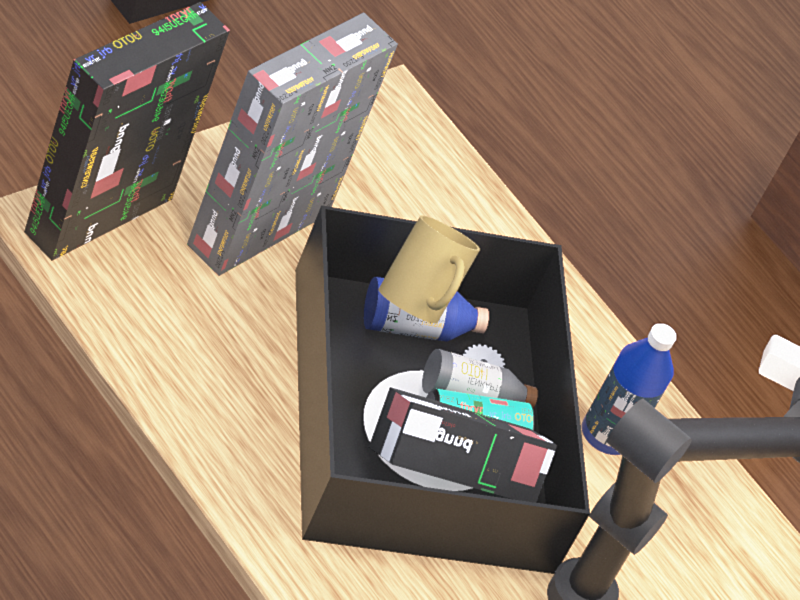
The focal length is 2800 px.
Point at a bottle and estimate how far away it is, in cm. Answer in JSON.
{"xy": [630, 385], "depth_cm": 325.6}
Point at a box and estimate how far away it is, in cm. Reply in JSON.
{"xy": [125, 129], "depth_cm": 318.1}
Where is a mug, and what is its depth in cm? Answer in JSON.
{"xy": [428, 269], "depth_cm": 323.5}
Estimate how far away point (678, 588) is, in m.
3.243
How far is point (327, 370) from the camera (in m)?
3.141
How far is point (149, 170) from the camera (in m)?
3.302
